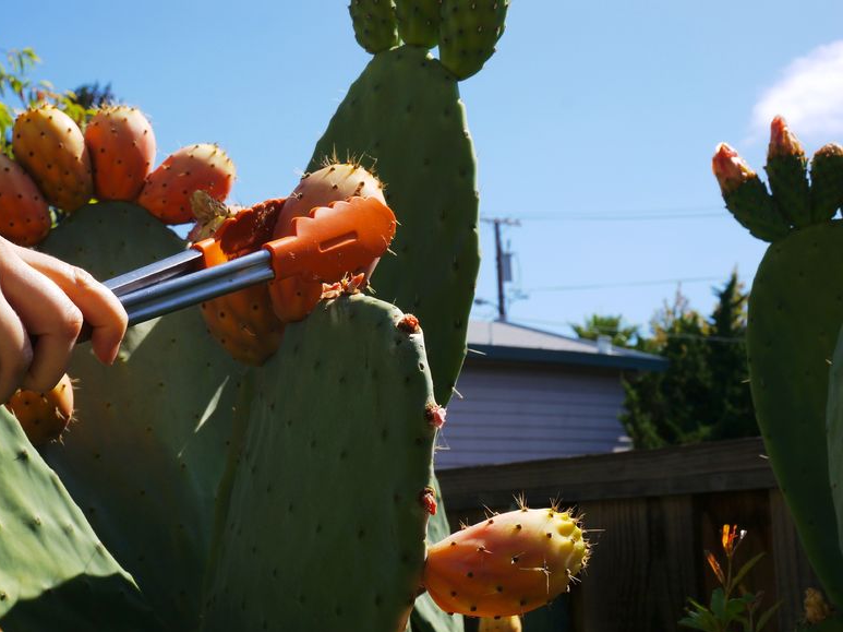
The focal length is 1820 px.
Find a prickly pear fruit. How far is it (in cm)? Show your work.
Position in the image: (506, 562)
Endpoints: (425, 587), (583, 540)
Apparent span = √((583 − 425)² + (587 − 540)²) = 165 px
Physical span ≈ 8.2 cm
Depth = focal length × physical span / apparent span = 1820 × 8.2 / 165 = 90.4 cm
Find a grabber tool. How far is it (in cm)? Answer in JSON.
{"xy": [196, 281], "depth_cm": 78.9}
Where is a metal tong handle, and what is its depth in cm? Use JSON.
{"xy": [134, 296], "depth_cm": 77.5}
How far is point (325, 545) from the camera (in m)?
0.93
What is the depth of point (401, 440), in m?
0.89
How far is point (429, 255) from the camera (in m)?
1.15
